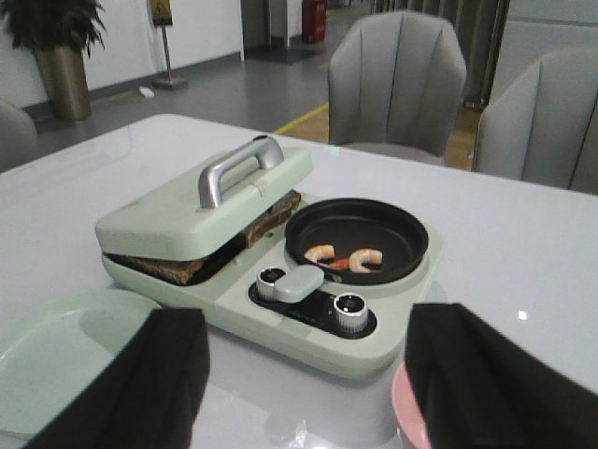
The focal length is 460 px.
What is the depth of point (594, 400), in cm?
6.8
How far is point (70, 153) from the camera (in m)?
0.951
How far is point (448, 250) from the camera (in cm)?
63.9
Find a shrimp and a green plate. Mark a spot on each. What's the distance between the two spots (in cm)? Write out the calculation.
Shrimp: pixel (362, 256), depth: about 50.7 cm
Green plate: pixel (54, 350), depth: about 47.3 cm
Difference in the image plane: about 33.2 cm
Depth difference = 50.7 - 47.3 = 3.4 cm
Straight-line distance = sqrt(difference in the image plane^2 + depth difference^2) = sqrt(33.2^2 + 3.4^2) = 33.4 cm
